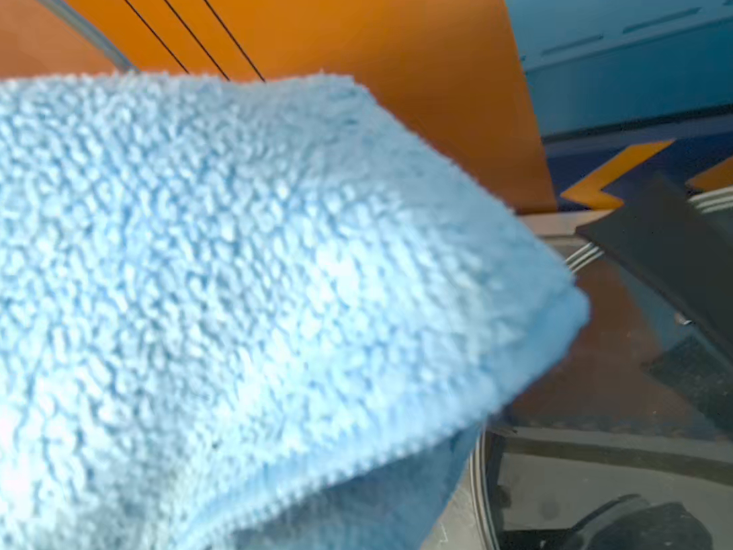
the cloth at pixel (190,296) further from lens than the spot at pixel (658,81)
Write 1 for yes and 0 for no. 0
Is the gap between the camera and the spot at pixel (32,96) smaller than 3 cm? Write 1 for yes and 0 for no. 0
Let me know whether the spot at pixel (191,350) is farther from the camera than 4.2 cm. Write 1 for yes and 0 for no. 1
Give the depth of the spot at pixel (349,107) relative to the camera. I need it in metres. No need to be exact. Its depth is about 0.07 m.
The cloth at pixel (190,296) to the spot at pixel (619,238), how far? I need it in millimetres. approx 232 mm
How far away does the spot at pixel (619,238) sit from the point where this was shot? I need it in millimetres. That's 243 mm.
